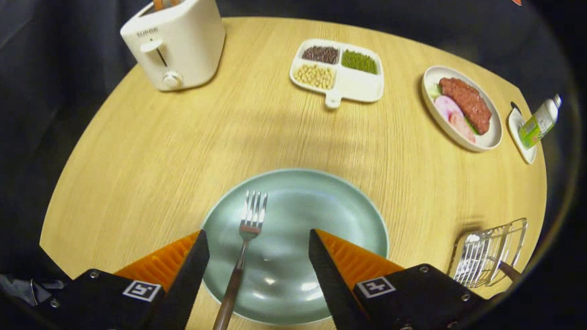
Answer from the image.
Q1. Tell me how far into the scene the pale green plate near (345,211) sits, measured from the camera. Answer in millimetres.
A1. ~251 millimeters.

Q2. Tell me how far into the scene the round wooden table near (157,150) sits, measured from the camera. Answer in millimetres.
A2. ~296 millimeters.

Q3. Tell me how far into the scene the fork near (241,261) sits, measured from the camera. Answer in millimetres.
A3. ~222 millimeters.

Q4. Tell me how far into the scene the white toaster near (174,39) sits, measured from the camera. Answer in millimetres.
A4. ~235 millimeters.

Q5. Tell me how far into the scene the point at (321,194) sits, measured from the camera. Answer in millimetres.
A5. ~259 millimeters.

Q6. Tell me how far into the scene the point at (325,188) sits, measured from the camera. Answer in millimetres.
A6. ~258 millimeters.

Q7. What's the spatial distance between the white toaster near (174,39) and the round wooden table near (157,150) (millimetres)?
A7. ~200 millimeters.

